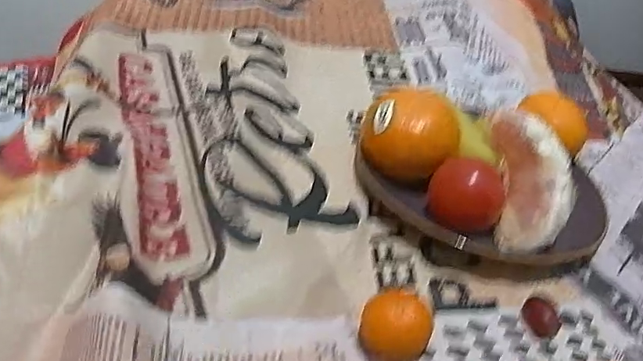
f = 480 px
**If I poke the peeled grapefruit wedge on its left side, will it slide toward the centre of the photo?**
no

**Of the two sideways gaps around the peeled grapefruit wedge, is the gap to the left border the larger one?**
yes

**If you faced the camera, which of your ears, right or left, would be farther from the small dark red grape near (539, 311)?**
right

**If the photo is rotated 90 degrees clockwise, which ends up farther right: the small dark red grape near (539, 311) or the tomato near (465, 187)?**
the tomato

